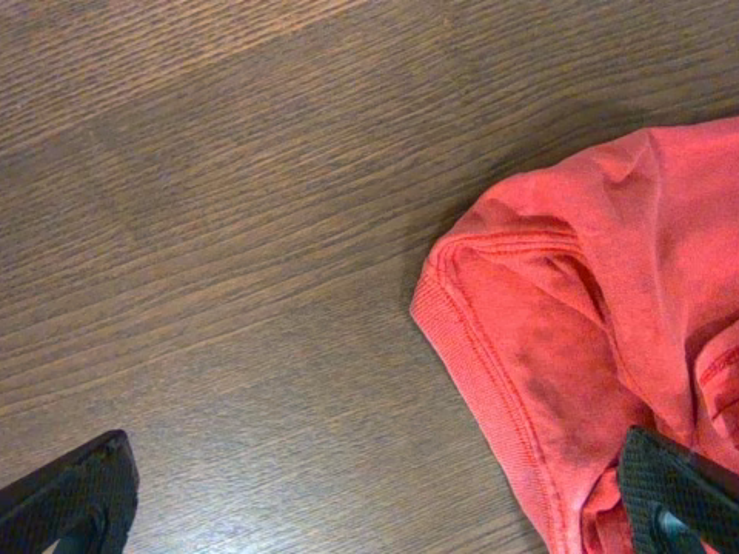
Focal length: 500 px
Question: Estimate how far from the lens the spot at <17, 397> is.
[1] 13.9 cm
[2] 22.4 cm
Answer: [2] 22.4 cm

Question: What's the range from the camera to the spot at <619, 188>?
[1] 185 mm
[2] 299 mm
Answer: [1] 185 mm

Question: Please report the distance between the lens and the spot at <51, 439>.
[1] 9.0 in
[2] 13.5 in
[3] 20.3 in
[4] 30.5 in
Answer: [1] 9.0 in

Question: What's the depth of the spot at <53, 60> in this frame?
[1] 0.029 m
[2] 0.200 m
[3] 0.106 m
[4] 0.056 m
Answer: [2] 0.200 m

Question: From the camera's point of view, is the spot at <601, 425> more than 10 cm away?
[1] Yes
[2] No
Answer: [1] Yes

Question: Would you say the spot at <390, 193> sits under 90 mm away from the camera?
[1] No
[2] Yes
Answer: [1] No

